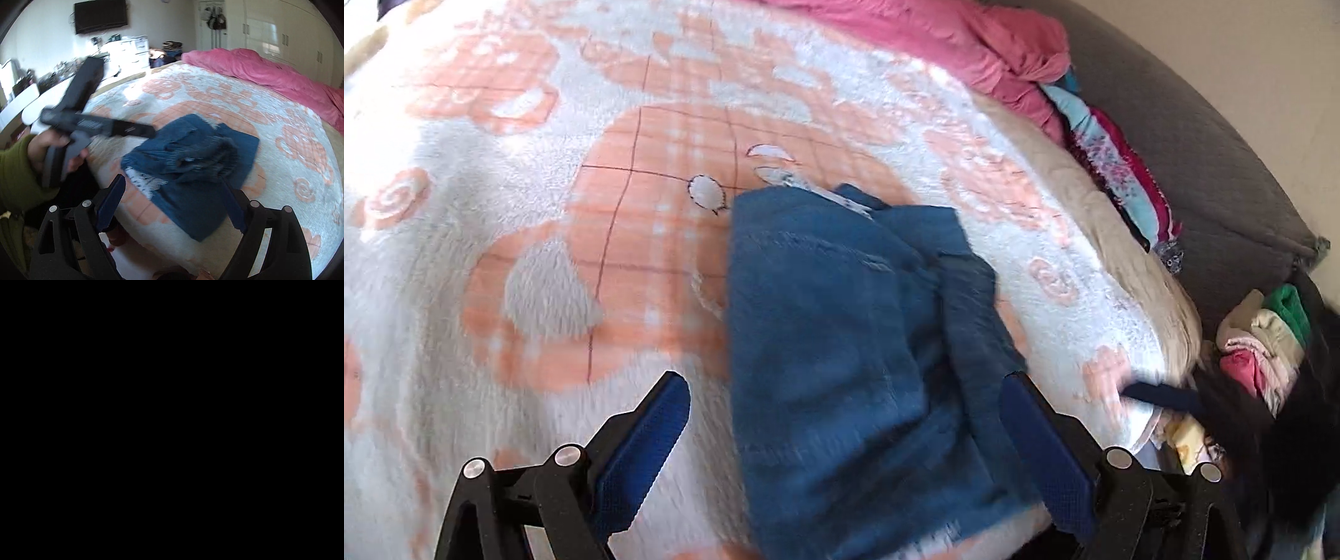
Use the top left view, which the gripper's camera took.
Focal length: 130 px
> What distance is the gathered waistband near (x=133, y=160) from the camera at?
22.0 centimetres.
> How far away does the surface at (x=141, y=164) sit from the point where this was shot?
21.4 centimetres.
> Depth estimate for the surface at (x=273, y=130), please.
30.0 centimetres.
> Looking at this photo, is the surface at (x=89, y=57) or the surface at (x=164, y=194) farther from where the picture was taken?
The surface at (x=164, y=194).
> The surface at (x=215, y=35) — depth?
231.2 centimetres.
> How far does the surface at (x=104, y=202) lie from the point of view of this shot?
7.1 centimetres.
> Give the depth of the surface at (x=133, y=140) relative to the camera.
30.2 centimetres.
